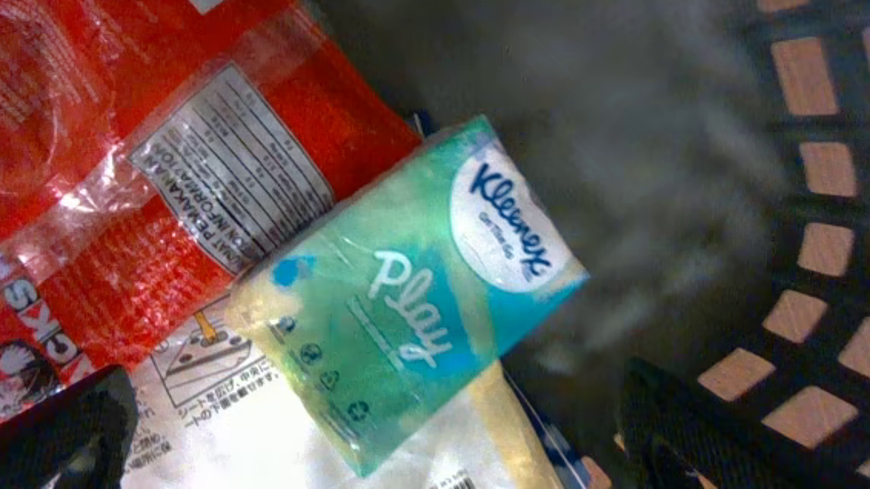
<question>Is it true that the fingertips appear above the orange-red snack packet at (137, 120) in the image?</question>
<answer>no</answer>
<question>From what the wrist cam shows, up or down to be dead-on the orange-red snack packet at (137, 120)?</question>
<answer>up</answer>
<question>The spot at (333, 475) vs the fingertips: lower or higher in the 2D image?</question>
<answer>lower</answer>
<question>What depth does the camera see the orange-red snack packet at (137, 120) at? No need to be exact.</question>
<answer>103 millimetres</answer>
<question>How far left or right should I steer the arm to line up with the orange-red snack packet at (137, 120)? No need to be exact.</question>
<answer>left by 50 millimetres</answer>
